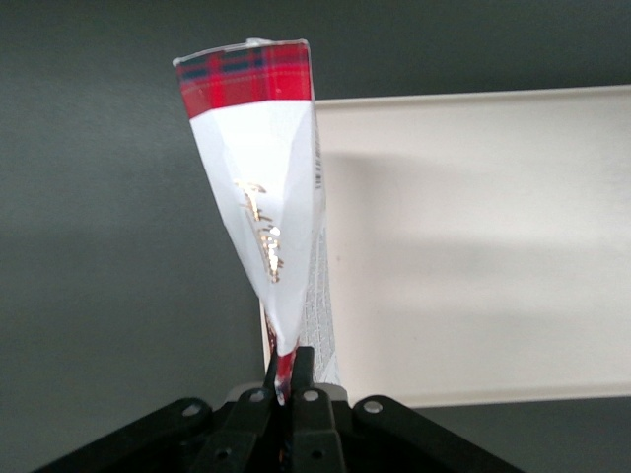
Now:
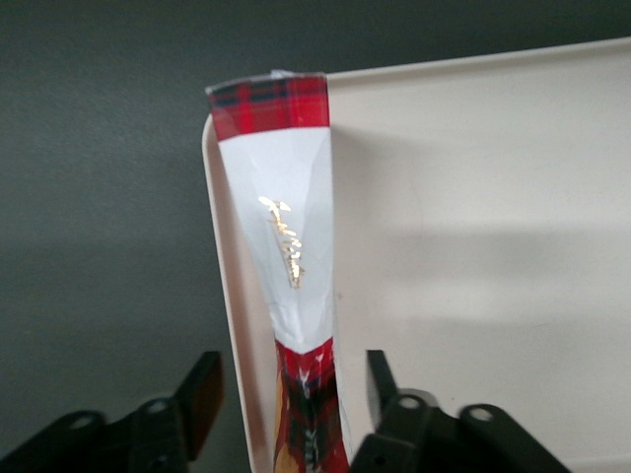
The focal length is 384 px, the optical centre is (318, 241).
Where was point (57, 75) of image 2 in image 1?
[142, 85]
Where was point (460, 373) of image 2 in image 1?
[420, 320]
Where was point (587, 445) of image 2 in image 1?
[505, 375]
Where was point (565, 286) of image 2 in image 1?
[497, 260]
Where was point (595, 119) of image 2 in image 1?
[523, 144]
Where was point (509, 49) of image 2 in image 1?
[467, 90]
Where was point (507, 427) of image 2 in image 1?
on the gripper
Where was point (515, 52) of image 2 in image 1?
[470, 93]
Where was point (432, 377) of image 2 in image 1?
[400, 321]
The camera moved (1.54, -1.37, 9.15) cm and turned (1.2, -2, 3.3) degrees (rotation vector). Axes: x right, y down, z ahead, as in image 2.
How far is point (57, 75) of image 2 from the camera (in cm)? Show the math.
Match in image 1: (142, 85)
Lens distortion: small
Corrected for the turn = (142, 85) rotated by (-1.2, 2, -3.3) degrees = (151, 106)
Shift in x = 151 - 57 = 94 px
Pixels from centre = 151 - 318 = -167 px
Depth = (focal length * move right - pixels from centre * move ahead) / shift = (384 * 1.54 - (-167) * 9.15) / 94 = (591.36 - (-1528.05)) / 94 = 2119.41 / 94 = 22.5 cm
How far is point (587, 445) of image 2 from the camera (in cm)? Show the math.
Match in image 1: (505, 375)
Lens distortion: small
Corrected for the turn = (505, 375) rotated by (-1.2, 2, -3.3) degrees = (531, 375)
Shift in y = 375 - 445 = -70 px
Pixels from centre = 375 - 241 = 134 px
Depth = (focal length * move down - pixels from centre * move ahead) / shift = (384 * (-1.37) - 134 * 9.15) / (-70) = (-526.08 - 1226.1) / (-70) = -1752.18 / (-70) = 25.0 cm
